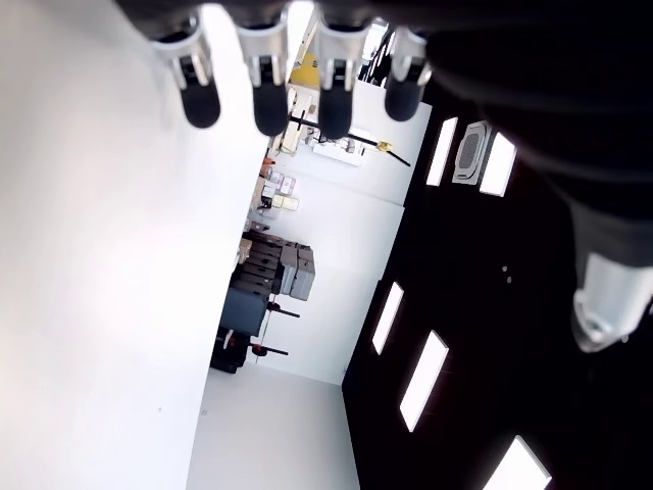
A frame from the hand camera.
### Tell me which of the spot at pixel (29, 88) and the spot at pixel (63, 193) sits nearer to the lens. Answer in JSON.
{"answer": "spot at pixel (29, 88)"}

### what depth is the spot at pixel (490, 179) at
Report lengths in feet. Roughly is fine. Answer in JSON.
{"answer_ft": 13}

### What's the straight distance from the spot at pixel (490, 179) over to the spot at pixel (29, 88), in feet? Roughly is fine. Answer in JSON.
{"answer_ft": 15}

